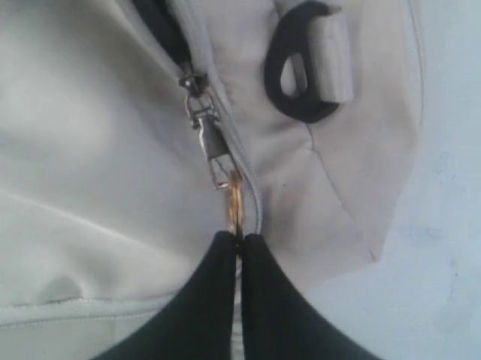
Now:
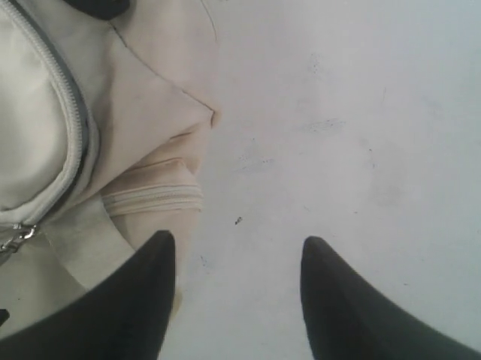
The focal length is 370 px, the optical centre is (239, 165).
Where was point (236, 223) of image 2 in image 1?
hidden
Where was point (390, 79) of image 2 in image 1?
out of view
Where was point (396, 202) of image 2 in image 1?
[460, 331]
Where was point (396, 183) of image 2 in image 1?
[469, 313]
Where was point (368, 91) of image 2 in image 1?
out of view
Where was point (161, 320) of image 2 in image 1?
on the gripper
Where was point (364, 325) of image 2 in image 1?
on the gripper
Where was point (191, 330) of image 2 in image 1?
out of view
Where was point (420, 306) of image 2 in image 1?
out of view
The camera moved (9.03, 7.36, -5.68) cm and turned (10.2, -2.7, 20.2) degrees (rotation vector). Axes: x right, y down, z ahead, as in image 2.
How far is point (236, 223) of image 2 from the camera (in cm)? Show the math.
In image 1: hidden, so can't triangulate
Depth ≈ 30.6 cm
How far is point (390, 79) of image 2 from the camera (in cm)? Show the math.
In image 1: out of view, so can't triangulate
Depth ≈ 31.3 cm
